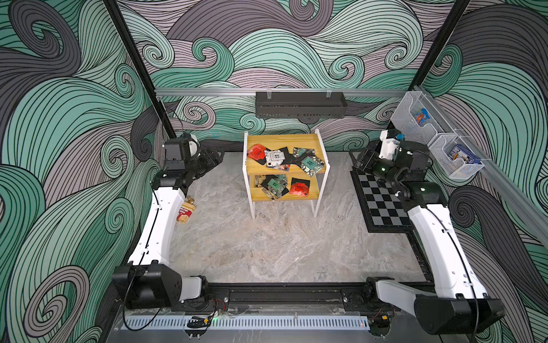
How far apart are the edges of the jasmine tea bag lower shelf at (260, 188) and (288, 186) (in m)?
0.119
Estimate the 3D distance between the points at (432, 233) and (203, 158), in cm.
62.8
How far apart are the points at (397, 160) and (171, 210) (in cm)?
56.8
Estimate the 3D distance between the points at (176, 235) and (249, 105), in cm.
70.2
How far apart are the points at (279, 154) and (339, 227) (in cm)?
45.9
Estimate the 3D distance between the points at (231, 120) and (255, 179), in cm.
40.7
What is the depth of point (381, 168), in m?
0.589
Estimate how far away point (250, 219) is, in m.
0.963
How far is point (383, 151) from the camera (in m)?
0.618
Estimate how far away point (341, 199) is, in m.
1.032
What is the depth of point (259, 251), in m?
0.862
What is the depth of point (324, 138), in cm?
121.2
